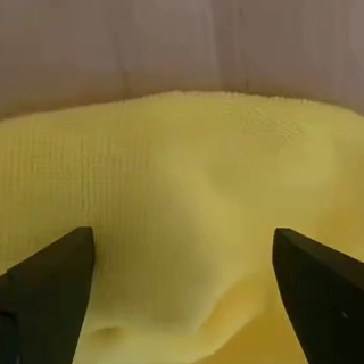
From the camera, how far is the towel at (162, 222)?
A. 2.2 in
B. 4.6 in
B.
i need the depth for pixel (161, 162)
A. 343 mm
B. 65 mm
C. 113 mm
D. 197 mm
C.
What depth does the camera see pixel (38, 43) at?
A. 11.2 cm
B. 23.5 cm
A.
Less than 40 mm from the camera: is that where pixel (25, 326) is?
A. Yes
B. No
B.
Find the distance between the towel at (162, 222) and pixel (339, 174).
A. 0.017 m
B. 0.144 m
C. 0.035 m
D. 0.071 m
D.
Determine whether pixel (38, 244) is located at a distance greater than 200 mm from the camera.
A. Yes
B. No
B.
